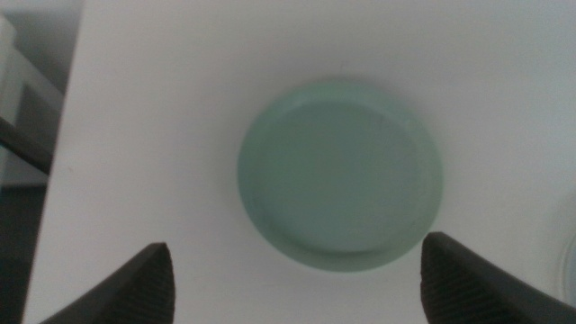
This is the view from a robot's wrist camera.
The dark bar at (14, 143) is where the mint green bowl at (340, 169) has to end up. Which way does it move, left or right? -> Left.
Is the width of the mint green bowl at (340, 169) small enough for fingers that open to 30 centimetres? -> Yep.
